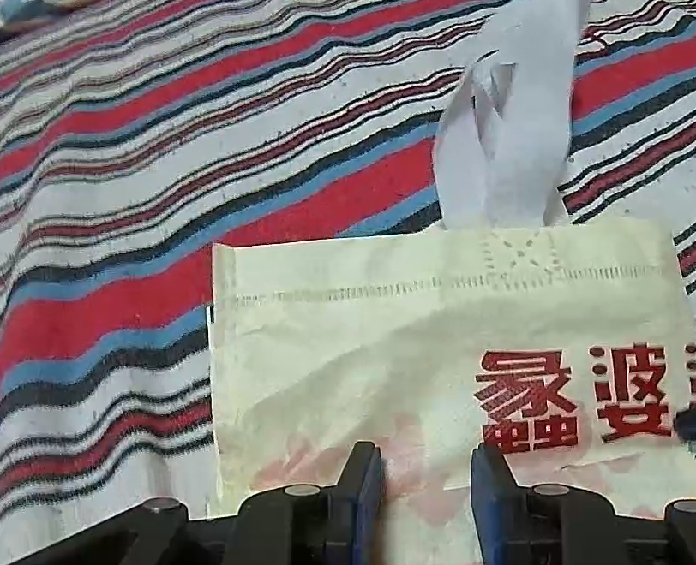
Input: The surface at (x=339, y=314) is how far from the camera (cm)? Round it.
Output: 17 cm
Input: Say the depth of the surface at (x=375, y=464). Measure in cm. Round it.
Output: 13 cm
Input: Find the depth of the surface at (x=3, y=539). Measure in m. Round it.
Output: 0.14 m
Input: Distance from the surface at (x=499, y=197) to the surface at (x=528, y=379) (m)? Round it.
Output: 0.08 m
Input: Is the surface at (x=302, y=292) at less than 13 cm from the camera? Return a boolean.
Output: false
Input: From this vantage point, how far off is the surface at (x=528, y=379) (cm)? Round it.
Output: 16 cm
